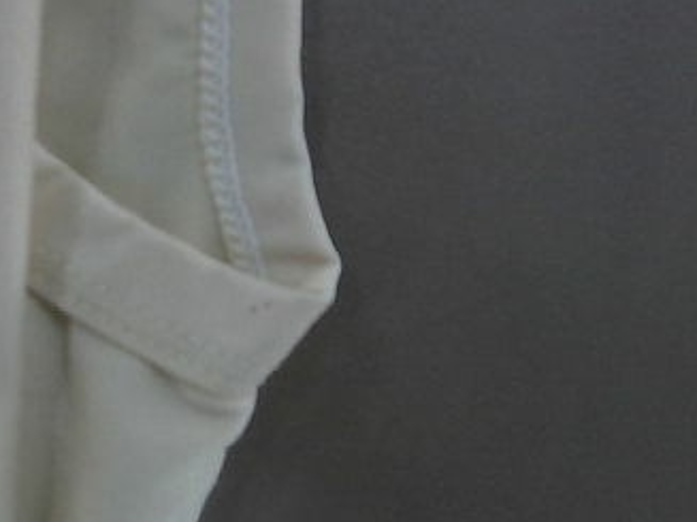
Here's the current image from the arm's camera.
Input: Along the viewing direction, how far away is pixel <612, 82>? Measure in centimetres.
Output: Roughly 18.2 centimetres.
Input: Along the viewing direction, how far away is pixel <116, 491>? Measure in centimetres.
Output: Roughly 15.4 centimetres.
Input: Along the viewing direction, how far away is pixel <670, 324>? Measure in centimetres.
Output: Roughly 19.1 centimetres.
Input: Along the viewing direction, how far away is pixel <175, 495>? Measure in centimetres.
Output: Roughly 15.8 centimetres.
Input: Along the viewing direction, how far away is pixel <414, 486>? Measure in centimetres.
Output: Roughly 18.2 centimetres.
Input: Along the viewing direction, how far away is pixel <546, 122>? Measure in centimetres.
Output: Roughly 18.0 centimetres.
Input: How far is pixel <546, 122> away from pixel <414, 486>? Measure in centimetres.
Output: Just about 7.0 centimetres.
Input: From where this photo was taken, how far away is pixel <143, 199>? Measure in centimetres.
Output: About 15.9 centimetres.
